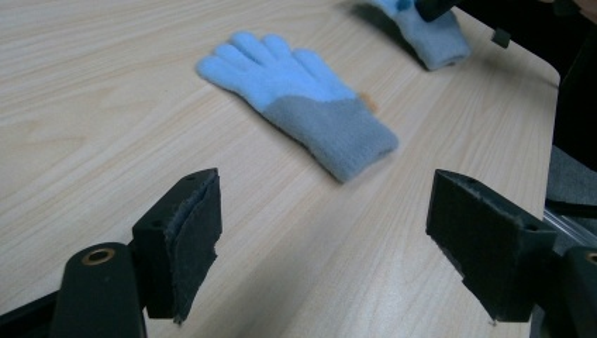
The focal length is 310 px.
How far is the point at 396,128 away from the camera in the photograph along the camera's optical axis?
0.729 ft

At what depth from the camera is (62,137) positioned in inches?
5.79

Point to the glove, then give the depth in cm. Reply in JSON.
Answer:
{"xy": [299, 99], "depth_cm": 18.8}

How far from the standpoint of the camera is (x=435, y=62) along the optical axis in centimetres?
27.9

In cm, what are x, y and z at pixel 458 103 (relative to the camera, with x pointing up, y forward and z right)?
(5.8, 26.6, 14.0)

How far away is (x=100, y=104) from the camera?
16.3cm

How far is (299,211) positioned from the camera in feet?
0.526

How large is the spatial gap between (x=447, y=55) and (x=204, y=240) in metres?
0.285

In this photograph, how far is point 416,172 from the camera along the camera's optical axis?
202 millimetres

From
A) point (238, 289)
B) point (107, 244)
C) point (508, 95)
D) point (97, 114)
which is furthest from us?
point (508, 95)

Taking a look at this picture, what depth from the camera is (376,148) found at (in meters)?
0.182

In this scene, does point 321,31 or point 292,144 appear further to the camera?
point 321,31

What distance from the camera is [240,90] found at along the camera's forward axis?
0.191 metres

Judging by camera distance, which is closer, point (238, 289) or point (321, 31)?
point (238, 289)

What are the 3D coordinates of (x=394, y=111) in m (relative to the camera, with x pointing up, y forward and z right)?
(0.044, 0.233, 0.073)

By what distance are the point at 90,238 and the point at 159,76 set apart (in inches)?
4.13

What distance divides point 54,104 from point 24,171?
0.134 ft

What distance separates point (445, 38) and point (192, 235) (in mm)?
300
